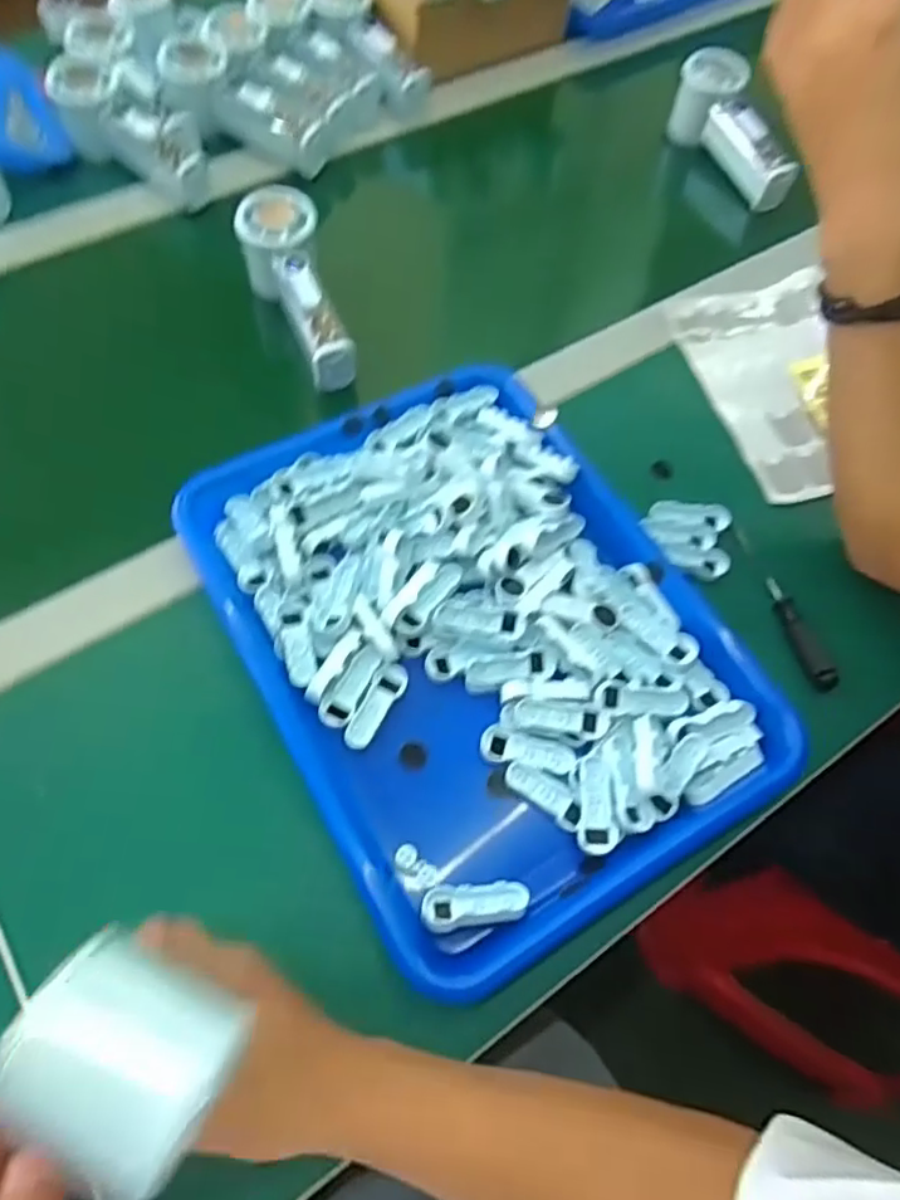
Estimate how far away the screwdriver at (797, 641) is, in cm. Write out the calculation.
Edge pixels: (767, 578), (831, 691)
Real size parallel to the image plane ≈ 8.0 cm
Apparent size = √((831 − 767)² + (691 − 578)²) = 130 px
Focal length ≈ 740 px
Distance = focal length × real size / apparent size = 740 × 8.0 / 130 = 45.5 cm
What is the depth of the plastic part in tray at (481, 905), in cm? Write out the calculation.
Edge pixels: (420, 913), (530, 894)
Real size parallel to the image plane ≈ 5.5 cm
Apparent size = √((530 − 420)² + (913 − 894)²) = 112 px
Distance = focal length × real size / apparent size = 740 × 5.5 / 112 = 36.3 cm
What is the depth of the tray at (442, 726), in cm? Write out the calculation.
Edge pixels: (346, 413), (614, 907)
Real size parallel to the image plane ≈ 32.5 cm
Apparent size = √((614 − 346)² + (907 − 413)²) = 562 px
Distance = focal length × real size / apparent size = 740 × 32.5 / 562 = 42.8 cm
